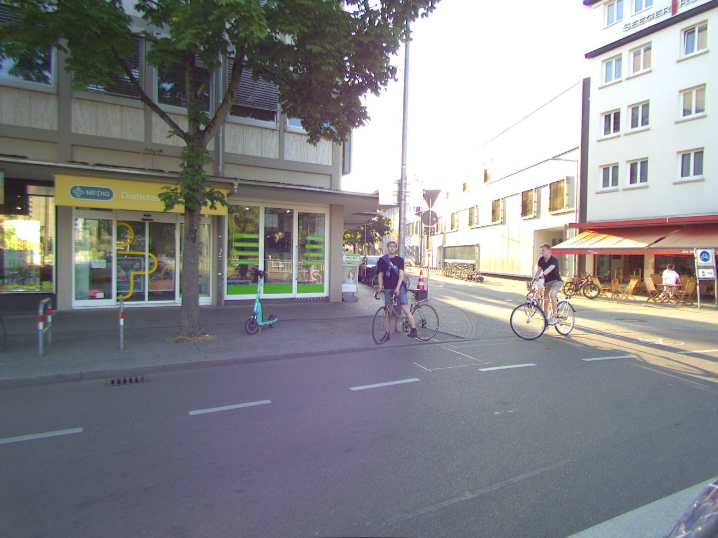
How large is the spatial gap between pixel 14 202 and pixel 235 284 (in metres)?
5.66

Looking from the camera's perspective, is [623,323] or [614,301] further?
[614,301]

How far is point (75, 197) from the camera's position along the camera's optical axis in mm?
9571

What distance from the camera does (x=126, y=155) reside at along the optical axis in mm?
11468

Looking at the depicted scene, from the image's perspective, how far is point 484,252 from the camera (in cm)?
4037

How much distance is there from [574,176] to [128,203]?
81.2 ft

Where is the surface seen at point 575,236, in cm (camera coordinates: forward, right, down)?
(2389, 1170, -167)

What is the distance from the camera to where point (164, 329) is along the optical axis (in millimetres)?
9025

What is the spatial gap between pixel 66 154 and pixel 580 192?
24.8 m

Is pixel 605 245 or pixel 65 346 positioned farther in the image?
pixel 605 245

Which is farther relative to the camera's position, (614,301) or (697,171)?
(697,171)

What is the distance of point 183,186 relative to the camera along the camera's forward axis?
24.6 feet

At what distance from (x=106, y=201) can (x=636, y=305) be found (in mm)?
16889

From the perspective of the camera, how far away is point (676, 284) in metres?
17.5

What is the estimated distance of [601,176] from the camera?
80.3ft

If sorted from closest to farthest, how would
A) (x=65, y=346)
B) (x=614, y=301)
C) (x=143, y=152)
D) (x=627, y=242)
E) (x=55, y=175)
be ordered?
(x=65, y=346)
(x=55, y=175)
(x=143, y=152)
(x=614, y=301)
(x=627, y=242)

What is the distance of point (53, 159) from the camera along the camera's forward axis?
10.7 m

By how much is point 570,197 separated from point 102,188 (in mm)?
25269

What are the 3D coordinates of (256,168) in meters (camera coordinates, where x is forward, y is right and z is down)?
(13.07, -2.99, -2.83)

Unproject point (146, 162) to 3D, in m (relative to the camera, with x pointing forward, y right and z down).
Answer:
(11.68, -5.53, -2.68)

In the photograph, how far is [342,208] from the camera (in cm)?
1588

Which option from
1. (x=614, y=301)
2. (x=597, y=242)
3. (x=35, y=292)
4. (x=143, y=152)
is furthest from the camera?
(x=597, y=242)

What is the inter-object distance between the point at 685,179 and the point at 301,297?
63.0ft
